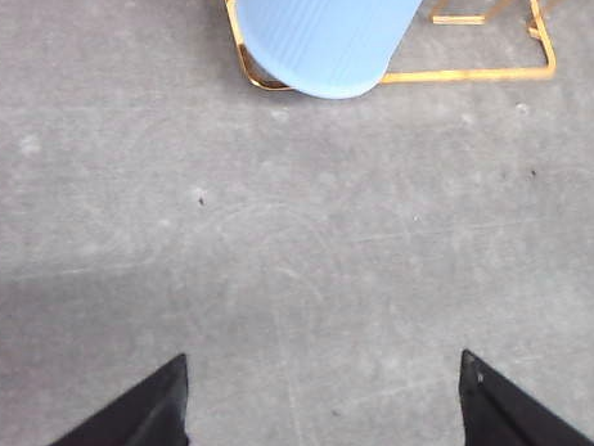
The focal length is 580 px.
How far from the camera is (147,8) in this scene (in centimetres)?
32.3

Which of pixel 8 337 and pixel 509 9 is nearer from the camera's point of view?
pixel 8 337

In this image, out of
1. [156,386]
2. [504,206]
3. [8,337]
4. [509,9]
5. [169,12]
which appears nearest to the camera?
[156,386]

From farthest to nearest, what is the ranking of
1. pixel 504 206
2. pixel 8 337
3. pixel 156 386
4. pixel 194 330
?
pixel 504 206 → pixel 194 330 → pixel 8 337 → pixel 156 386

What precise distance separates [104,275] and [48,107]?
0.286 feet

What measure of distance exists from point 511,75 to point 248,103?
0.631ft

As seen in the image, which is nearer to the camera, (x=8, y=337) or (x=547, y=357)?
(x=8, y=337)

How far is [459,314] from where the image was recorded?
32.0cm

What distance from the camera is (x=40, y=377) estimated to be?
0.804 ft

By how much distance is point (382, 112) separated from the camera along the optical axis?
351 millimetres

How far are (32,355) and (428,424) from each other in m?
0.187

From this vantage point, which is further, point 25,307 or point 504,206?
point 504,206

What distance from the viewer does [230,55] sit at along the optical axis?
0.330 metres

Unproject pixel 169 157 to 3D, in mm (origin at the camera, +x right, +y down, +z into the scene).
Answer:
(-64, -33, 297)

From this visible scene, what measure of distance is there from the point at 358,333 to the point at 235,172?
10.4cm

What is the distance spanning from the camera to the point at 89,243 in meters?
0.270

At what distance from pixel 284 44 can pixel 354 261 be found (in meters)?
0.116

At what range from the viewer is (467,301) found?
324mm

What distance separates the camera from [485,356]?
31.5 centimetres

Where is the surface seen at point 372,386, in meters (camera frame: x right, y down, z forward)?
(0.038, 0.082, 0.289)

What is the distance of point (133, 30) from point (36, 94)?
0.204 feet

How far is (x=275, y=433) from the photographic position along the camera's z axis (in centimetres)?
26.7

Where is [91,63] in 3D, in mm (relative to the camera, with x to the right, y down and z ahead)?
(-103, -80, 301)
